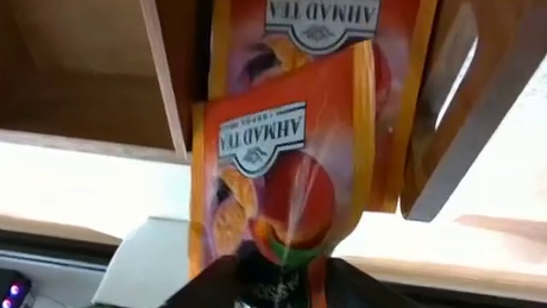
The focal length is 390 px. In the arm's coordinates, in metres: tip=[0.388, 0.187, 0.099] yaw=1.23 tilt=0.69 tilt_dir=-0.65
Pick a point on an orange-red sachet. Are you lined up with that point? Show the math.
Orange-red sachet: at (278, 171)
Going straight down, the gripper lands at: (288, 277)
Error right in the picture ≈ -0.008 m
Error up in the picture ≈ 0.025 m
Picture right, in the arm's axes = (cos(yaw), sin(yaw)) = (cos(1.23), sin(1.23)) = (0.334, 0.942)
Picture up, in the arm's axes = (-sin(yaw), cos(yaw)) = (-0.942, 0.334)
Move = error right × picture right + error up × picture up = -0.008 × (0.334, 0.942) + 0.025 × (-0.942, 0.334) = (-0.026, 0.001) m
Goal = tip + move = (0.388, 0.187) + (-0.026, 0.001) = (0.362, 0.188) m
Length of the move = √((-0.026)² + 0.001²) = 0.026 m
Lined up (within 0.02 m)? 0.026 ≥ 0.02, so no
